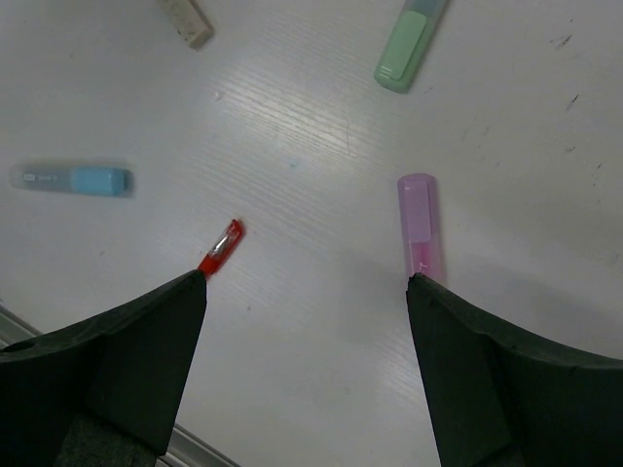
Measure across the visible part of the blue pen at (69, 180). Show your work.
Physical span: about 2.2 cm
Endpoints: (69, 192), (71, 166)
Apparent span = sqrt((71 - 69)^2 + (192 - 166)^2) = 26 px
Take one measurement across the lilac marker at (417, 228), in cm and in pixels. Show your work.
Physical span: about 2.4 cm
Endpoints: (402, 230), (438, 227)
Apparent span = sqrt((438 - 402)^2 + (230 - 227)^2) = 36 px
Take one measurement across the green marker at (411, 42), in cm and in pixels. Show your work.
Physical span: about 2.3 cm
Endpoints: (391, 33), (425, 48)
Apparent span = sqrt((425 - 391)^2 + (48 - 33)^2) = 37 px
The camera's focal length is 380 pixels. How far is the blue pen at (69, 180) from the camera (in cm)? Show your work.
Depth = focal length * physical span / apparent span = 380 * 2.2 / 26 = 32.2 cm
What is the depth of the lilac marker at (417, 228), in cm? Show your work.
Depth = focal length * physical span / apparent span = 380 * 2.4 / 36 = 25.3 cm
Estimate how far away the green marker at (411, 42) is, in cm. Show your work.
Depth = focal length * physical span / apparent span = 380 * 2.3 / 37 = 23.6 cm
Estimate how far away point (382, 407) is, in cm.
29.0
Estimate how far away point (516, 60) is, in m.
0.236
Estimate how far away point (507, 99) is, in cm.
24.1
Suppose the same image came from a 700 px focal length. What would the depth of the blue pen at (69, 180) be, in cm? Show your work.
Depth = focal length * physical span / apparent span = 700 * 2.2 / 26 = 59.2 cm
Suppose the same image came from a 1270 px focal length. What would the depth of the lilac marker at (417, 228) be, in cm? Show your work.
Depth = focal length * physical span / apparent span = 1270 * 2.4 / 36 = 84.7 cm
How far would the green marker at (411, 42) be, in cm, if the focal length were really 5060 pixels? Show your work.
Depth = focal length * physical span / apparent span = 5060 * 2.3 / 37 = 314.5 cm
